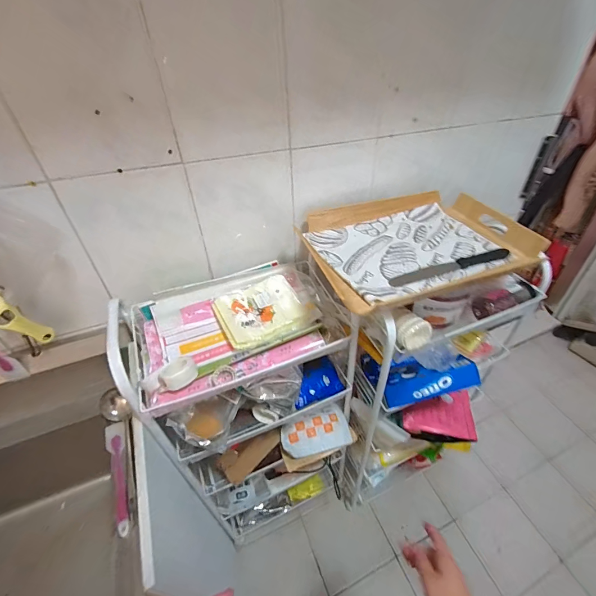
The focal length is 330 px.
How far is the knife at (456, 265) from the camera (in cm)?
63.5
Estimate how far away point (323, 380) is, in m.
0.776
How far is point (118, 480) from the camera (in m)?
0.594
